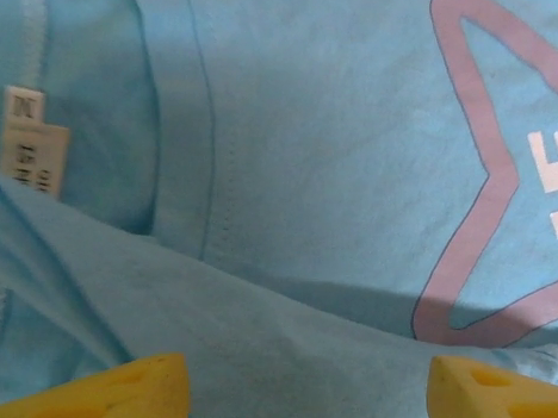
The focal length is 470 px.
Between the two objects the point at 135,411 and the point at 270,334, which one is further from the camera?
the point at 270,334

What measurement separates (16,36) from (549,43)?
18.5cm

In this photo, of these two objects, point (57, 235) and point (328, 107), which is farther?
point (328, 107)

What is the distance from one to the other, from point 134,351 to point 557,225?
0.488 ft

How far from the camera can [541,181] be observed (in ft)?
0.550

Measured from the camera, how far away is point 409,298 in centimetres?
15.2

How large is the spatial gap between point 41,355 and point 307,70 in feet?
0.376

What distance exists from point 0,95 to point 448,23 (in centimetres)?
14.8

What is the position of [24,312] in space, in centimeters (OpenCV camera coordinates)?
(-6.8, 2.8, 12.8)

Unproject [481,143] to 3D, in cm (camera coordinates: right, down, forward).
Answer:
(7.2, -2.3, 16.4)

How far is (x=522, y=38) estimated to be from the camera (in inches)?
6.84

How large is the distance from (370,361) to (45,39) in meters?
0.133

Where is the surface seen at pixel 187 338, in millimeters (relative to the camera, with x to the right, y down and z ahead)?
(-24, 34, 126)

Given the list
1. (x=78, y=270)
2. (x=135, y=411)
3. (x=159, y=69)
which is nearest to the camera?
(x=135, y=411)

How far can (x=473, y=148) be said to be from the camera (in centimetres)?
16.4

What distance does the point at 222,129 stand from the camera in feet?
0.481

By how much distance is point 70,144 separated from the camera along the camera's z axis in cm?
13.7

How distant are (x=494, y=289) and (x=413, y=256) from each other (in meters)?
0.032

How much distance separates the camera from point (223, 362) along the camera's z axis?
4.98 inches

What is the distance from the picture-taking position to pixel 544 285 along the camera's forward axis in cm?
16.2

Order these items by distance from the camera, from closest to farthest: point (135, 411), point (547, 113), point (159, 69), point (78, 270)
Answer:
point (135, 411), point (78, 270), point (159, 69), point (547, 113)

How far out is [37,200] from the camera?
124mm
